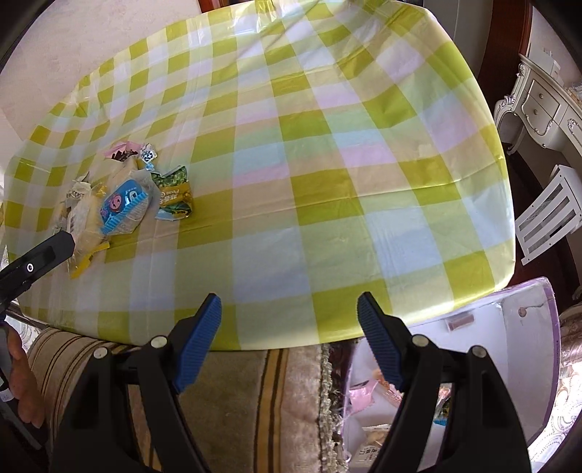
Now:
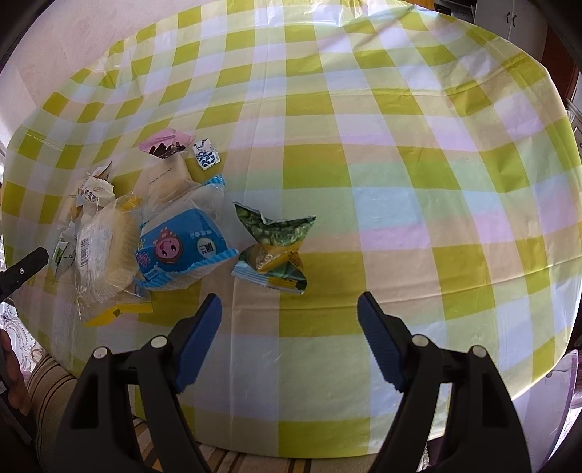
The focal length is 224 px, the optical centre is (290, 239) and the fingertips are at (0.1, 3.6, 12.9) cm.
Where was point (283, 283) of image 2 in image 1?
[180, 215]
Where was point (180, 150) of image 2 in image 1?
[132, 154]
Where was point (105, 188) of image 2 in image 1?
[85, 188]
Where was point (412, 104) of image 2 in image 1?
[303, 82]
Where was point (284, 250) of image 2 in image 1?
[172, 189]
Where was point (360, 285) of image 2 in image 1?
[228, 208]
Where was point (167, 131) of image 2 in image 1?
[123, 142]
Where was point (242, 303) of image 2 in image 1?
[159, 234]
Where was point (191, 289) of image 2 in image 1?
[134, 233]
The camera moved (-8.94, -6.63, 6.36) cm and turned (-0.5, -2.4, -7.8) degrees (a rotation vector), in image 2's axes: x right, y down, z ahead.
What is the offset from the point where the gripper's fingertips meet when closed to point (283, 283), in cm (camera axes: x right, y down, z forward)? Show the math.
Same point in image 1: (180, 215)
Lens distortion: too large to triangulate
Depth by eye ≈ 13.9 cm
Right of the camera = (x − centre x) × depth / focal length = (283 − 290) × 13.9 / 224 = -0.4 cm
Down from the camera = (y − centre y) × depth / focal length = (283 − 239) × 13.9 / 224 = 2.7 cm
From the fingertips = (right, down, depth) − fingertips = (-0.4, 2.7, 13.9) − (0.1, 3.6, 12.9) = (-0.5, -0.9, 1.0) cm
If I closed now, would that point be between the fingertips? maybe
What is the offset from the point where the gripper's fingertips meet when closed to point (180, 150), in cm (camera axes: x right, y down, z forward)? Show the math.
Same point in image 1: (132, 154)
Lens distortion: too large to triangulate
Depth by eye ≈ 20.9 cm
Right of the camera ≈ -11.9 cm
Down from the camera ≈ -9.7 cm
From the fingertips = (right, down, depth) − fingertips = (-11.9, -9.7, 20.9) − (0.1, 3.6, 12.9) = (-12.0, -13.3, 8.0) cm
If I closed now, would that point be between the fingertips? no
